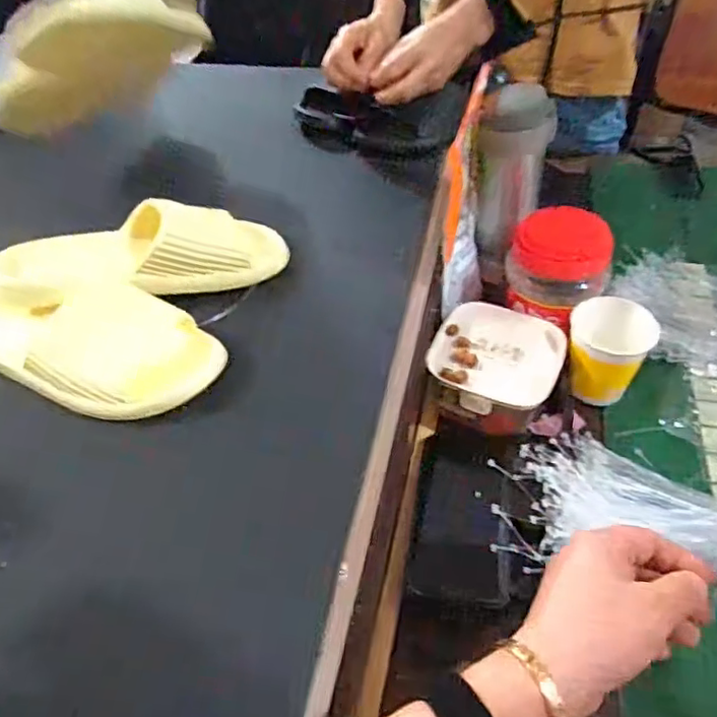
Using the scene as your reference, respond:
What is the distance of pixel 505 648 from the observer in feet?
0.966

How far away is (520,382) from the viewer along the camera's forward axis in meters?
0.532

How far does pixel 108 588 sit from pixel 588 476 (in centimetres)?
36.8

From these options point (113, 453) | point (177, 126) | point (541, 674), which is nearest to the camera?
point (541, 674)

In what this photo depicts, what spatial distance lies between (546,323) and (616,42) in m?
0.451

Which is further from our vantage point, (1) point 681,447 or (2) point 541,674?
(1) point 681,447

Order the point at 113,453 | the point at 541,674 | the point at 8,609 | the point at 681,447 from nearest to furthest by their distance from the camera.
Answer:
the point at 541,674
the point at 8,609
the point at 113,453
the point at 681,447

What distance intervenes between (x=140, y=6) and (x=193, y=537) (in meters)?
0.471

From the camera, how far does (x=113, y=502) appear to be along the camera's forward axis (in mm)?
437

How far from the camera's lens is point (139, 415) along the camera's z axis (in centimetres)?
45.9

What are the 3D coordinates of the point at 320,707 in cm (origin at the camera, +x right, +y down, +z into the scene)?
(-2.1, 18.9, 33.3)

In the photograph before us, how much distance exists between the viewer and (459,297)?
612 mm

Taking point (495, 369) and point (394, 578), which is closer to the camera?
point (394, 578)

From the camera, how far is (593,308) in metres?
0.547

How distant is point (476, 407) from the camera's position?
53.0 cm

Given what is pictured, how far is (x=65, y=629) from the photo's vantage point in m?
0.398

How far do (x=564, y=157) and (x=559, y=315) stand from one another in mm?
365

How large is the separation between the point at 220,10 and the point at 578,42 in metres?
0.842

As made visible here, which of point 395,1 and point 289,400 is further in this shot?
point 395,1

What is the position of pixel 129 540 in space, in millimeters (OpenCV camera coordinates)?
(-161, 128, 430)

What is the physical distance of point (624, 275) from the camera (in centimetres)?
68.1

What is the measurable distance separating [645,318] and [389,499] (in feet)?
0.913

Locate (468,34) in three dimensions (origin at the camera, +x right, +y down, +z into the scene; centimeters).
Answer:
(12.6, -37.1, 70.1)
